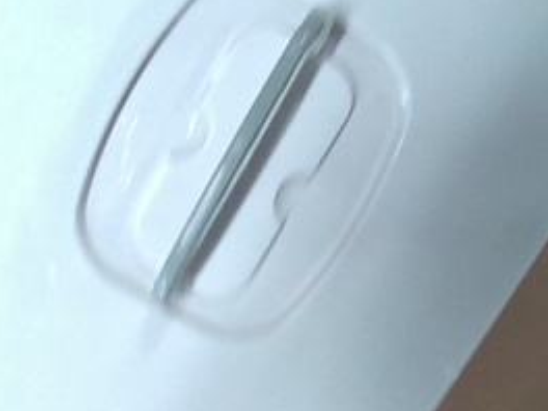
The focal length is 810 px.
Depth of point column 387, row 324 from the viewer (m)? 0.329
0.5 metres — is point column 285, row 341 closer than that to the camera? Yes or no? Yes
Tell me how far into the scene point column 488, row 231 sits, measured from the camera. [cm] 33.6
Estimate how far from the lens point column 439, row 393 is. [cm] 33.3
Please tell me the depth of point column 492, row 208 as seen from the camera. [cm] 33.6
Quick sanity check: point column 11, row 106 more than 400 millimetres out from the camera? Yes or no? No
